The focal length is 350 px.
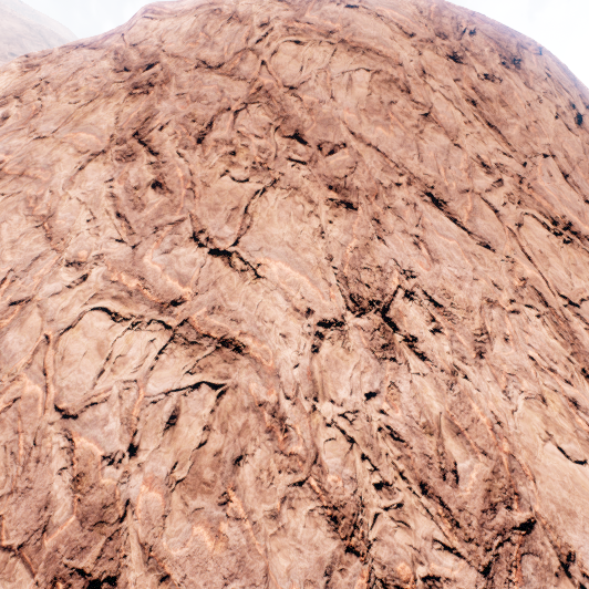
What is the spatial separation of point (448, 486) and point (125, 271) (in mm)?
3067

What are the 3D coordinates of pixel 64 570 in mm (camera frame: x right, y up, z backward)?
(-1253, -1519, -1975)

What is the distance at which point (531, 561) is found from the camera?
6.54 ft

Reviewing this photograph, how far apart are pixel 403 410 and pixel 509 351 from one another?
111 centimetres

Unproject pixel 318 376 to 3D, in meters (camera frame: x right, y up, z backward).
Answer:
(0.19, -0.63, -2.65)

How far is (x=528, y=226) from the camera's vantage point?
3.58 metres

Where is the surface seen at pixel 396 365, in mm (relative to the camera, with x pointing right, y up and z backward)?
(801, -558, -2684)

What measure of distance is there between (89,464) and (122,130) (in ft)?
13.0

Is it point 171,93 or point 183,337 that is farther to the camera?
point 171,93

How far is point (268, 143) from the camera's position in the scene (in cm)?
408

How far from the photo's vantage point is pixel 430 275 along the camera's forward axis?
316cm

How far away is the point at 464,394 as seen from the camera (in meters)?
2.57

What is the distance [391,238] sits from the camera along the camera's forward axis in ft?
11.0

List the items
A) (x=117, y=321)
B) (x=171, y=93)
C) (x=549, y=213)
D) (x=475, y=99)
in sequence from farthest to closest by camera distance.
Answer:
(x=171, y=93) → (x=475, y=99) → (x=549, y=213) → (x=117, y=321)

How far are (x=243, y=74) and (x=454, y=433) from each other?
4932 millimetres

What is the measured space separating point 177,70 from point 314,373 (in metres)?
4.92

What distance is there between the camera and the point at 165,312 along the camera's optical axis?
9.78 feet

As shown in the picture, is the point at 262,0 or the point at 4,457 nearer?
the point at 4,457

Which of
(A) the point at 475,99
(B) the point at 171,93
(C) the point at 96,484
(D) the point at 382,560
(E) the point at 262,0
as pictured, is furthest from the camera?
(E) the point at 262,0

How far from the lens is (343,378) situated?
2.64m

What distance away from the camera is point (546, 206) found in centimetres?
377

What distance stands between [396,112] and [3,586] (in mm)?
5215

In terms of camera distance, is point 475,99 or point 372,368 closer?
point 372,368
